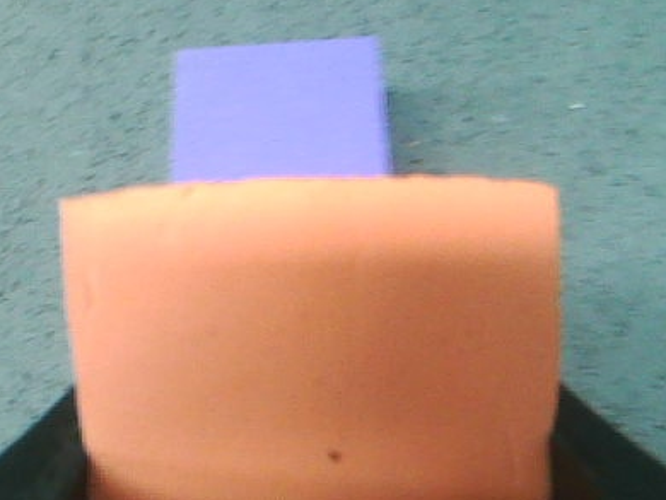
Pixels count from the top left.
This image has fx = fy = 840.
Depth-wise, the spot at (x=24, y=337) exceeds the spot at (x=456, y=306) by 18.5 cm.
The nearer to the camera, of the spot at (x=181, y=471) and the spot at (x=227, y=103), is the spot at (x=181, y=471).
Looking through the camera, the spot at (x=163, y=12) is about 33.3 cm away.
